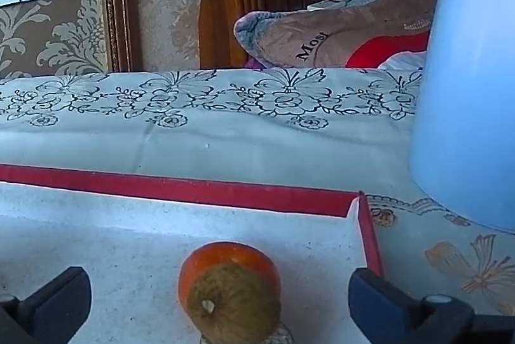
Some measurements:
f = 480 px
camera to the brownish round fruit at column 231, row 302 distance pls 0.141 metres
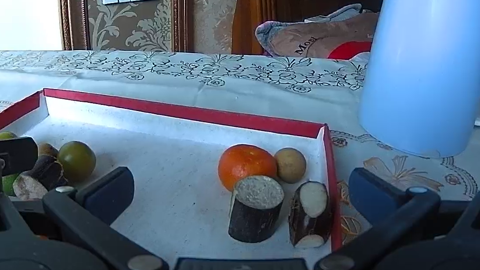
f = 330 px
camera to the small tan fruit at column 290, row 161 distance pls 0.246 metres
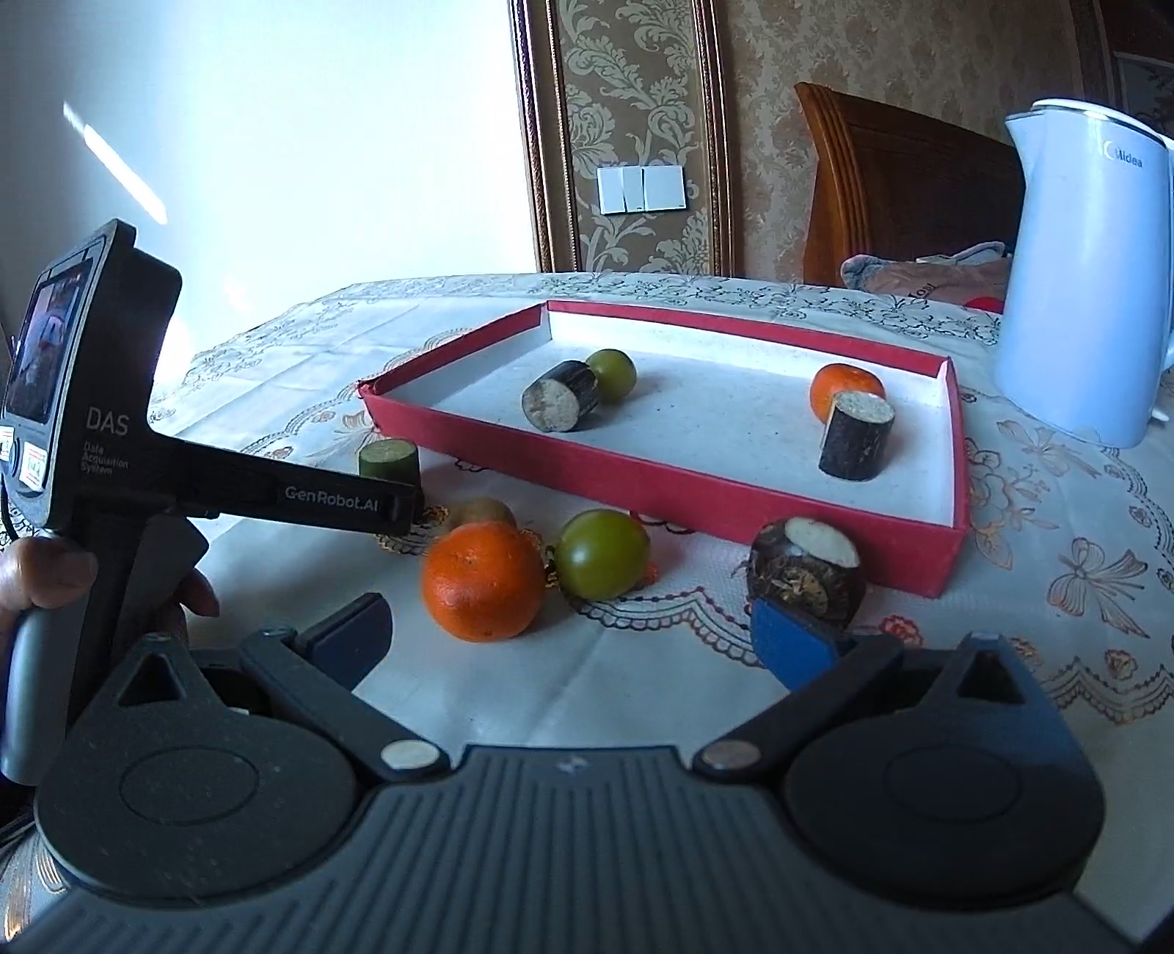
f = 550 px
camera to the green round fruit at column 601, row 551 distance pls 0.185 metres
